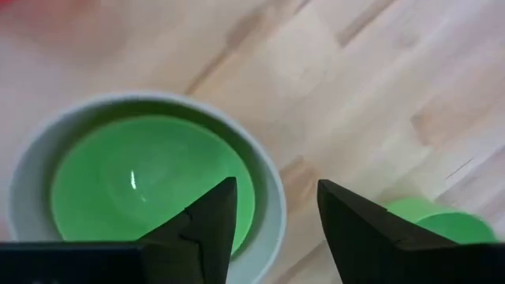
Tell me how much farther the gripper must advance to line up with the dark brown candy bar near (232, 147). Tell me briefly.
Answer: I don't see a dark brown candy bar.
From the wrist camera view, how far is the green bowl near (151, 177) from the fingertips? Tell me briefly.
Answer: 13.1 cm away.
